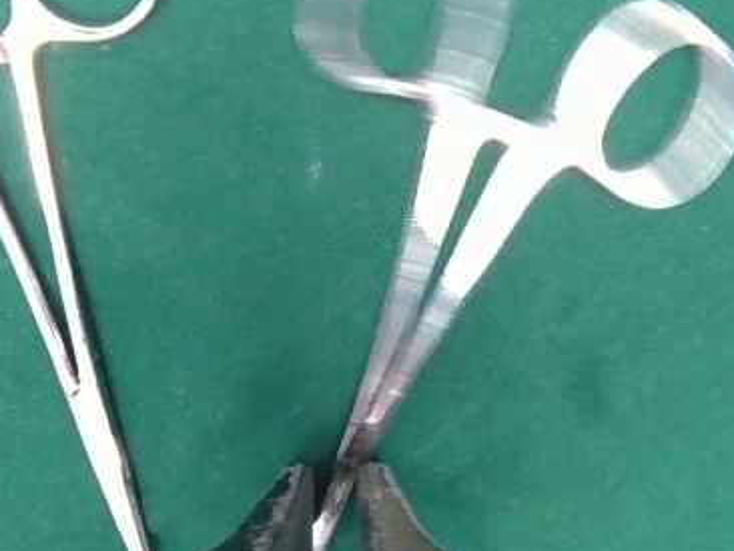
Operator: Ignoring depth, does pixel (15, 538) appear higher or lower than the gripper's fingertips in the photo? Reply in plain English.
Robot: Pixel (15, 538) is lower in the photo.
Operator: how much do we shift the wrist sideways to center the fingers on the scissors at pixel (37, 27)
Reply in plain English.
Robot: About 0.044m left, I think.
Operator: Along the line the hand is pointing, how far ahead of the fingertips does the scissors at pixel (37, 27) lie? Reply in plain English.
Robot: Around 0.034m to go.
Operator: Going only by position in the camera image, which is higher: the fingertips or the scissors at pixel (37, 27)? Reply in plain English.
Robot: The scissors at pixel (37, 27) is higher in the camera image.
